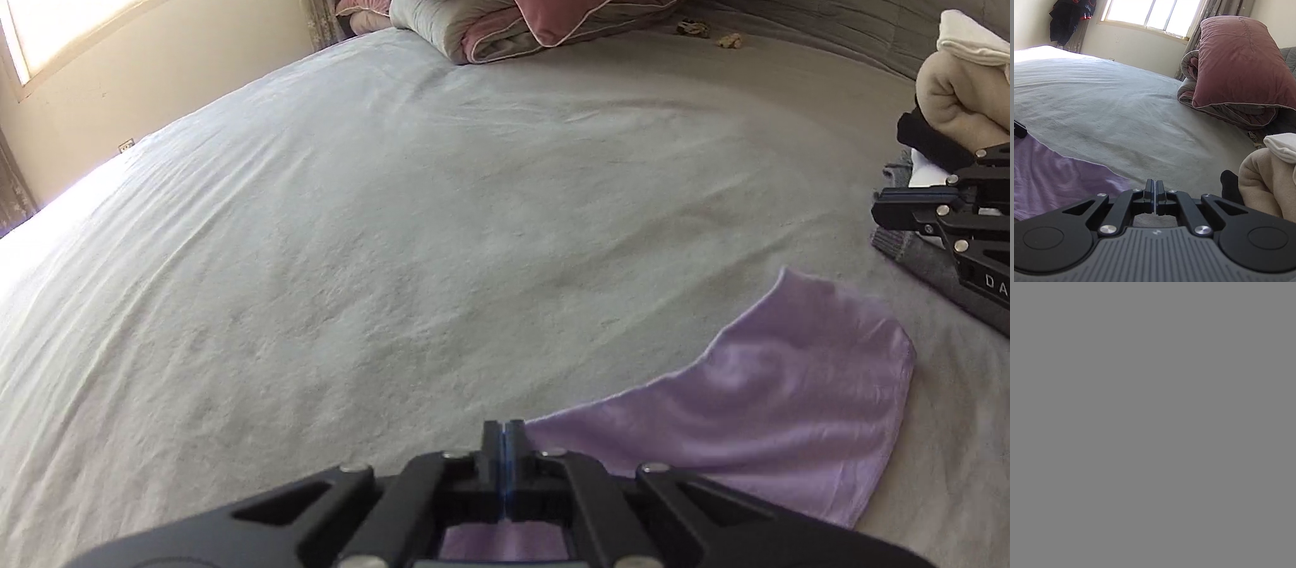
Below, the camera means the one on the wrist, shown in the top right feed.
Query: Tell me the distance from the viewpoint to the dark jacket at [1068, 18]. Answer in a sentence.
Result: It's roughly 1.526 metres from the lens.
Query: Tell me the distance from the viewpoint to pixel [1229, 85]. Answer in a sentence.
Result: It's roughly 0.463 metres from the lens.
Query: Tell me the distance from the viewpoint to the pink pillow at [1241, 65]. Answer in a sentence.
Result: It's roughly 0.433 metres from the lens.
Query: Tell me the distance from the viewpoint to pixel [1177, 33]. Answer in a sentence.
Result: It's roughly 2.046 metres from the lens.
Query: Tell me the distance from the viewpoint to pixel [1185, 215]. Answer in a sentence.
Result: It's roughly 0.066 metres from the lens.
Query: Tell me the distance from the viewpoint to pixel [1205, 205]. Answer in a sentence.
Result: It's roughly 0.079 metres from the lens.
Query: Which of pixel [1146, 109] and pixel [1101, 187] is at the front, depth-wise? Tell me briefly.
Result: pixel [1101, 187]
